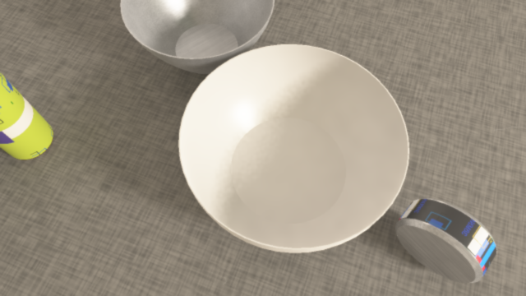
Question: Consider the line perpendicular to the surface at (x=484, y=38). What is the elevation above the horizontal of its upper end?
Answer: approx. 90 deg

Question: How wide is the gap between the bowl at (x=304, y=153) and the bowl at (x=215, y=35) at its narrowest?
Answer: approx. 0.6 centimeters

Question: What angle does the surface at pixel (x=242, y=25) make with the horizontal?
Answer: approx. 57 deg

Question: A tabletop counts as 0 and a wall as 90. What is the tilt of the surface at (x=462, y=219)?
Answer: approx. 6 deg

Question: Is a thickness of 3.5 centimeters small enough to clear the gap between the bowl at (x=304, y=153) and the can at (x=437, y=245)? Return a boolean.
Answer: false

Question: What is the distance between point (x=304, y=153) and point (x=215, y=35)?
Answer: approx. 20.6 centimeters

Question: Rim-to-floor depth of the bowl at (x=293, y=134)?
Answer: approx. 8.0 centimeters

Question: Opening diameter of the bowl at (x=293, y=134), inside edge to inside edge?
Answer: approx. 21.6 centimeters

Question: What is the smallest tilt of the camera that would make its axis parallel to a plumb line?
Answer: approx. 26 deg

